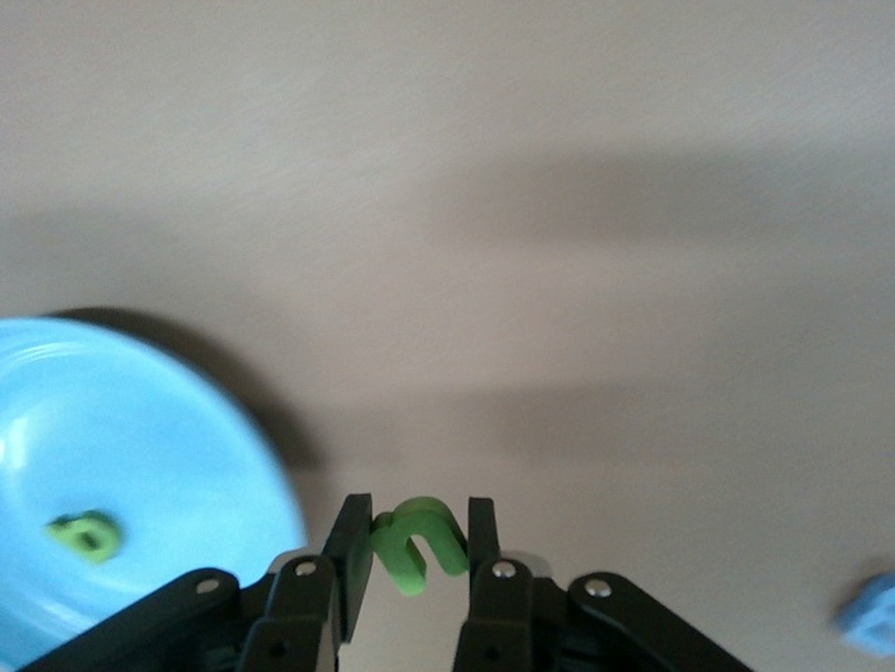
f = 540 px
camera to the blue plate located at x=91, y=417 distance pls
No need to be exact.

Approximately 0.24 metres.

